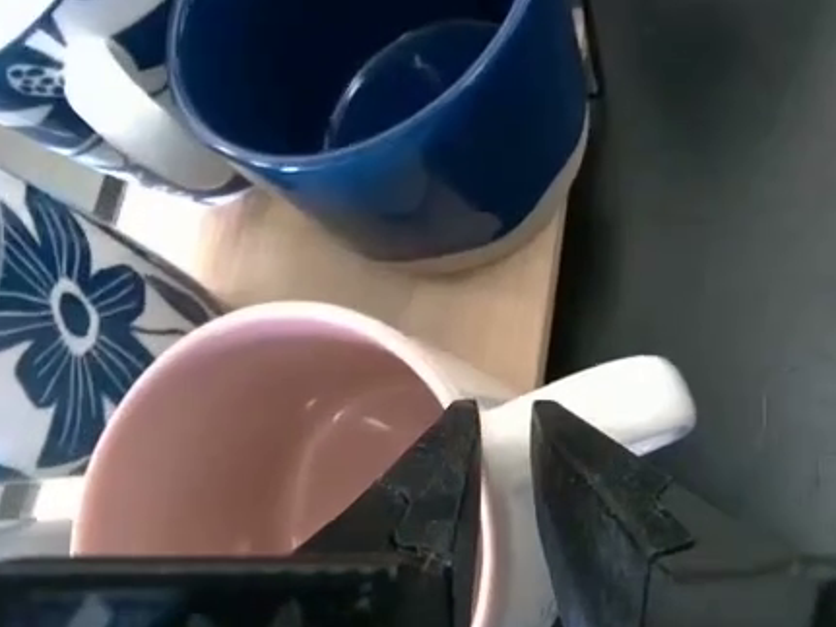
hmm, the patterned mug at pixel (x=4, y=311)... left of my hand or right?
The patterned mug at pixel (x=4, y=311)? left.
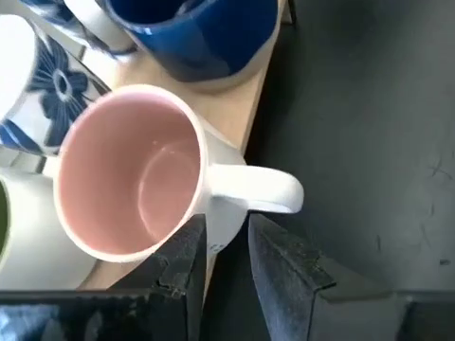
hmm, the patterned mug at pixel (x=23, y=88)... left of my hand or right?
The patterned mug at pixel (x=23, y=88)? left.
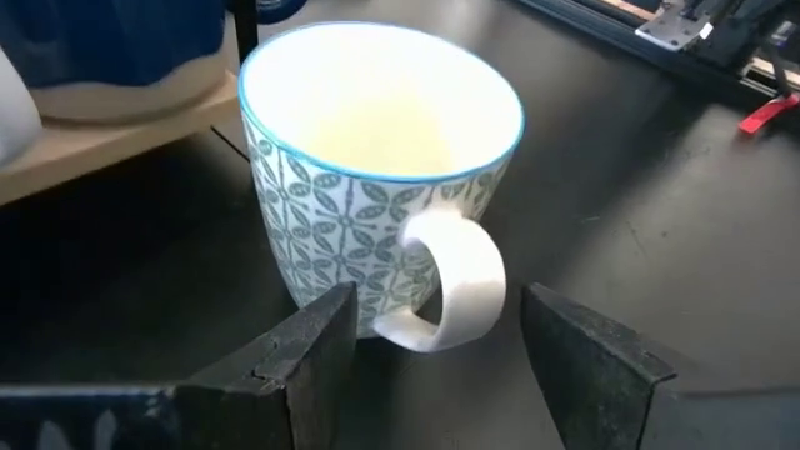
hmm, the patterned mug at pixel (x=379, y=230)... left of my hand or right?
The patterned mug at pixel (x=379, y=230)? left.
